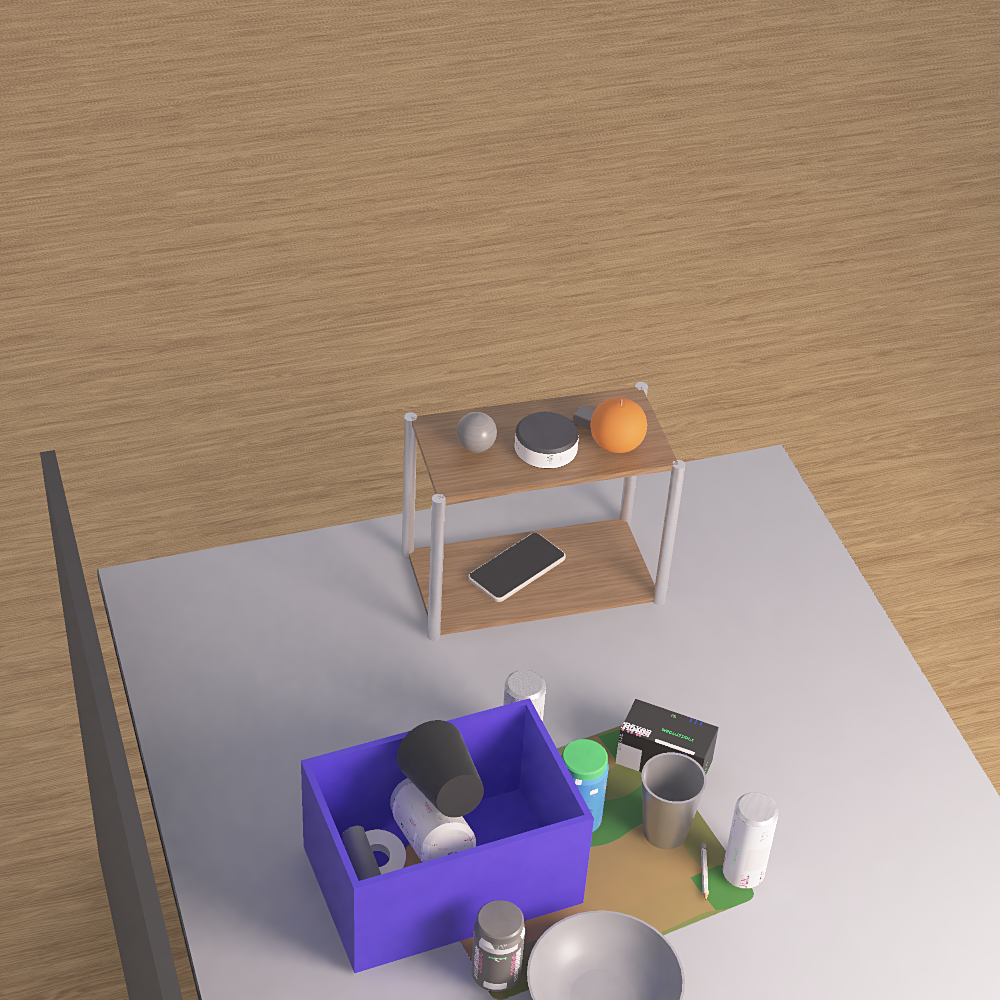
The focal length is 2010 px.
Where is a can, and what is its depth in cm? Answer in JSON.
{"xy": [546, 440], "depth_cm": 268.1}
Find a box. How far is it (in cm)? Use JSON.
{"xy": [663, 736], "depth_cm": 261.3}
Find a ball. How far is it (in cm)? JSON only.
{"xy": [476, 432], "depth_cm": 267.1}
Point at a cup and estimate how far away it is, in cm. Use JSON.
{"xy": [441, 767], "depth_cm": 238.6}
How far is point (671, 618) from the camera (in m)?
2.87
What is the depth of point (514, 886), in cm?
241.7
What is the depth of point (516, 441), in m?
2.69
